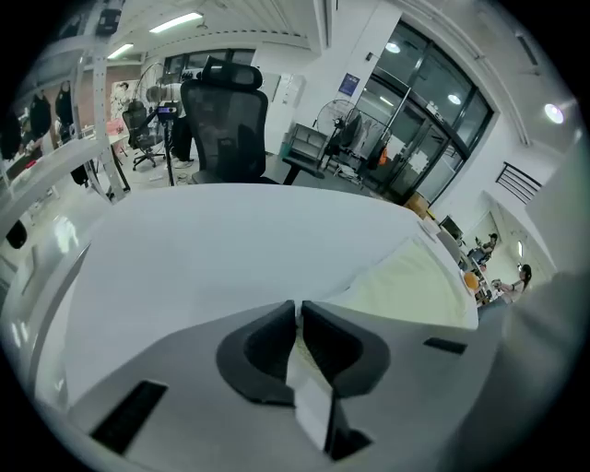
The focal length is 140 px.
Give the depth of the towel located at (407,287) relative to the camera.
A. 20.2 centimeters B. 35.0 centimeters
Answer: A
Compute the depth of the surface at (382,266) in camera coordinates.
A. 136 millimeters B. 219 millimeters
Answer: B
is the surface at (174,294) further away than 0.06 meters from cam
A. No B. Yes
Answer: B
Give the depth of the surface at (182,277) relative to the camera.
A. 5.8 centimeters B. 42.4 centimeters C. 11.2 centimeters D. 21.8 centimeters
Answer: C
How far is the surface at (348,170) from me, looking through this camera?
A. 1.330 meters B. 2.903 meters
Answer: B
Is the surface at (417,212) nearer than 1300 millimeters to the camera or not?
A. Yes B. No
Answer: B
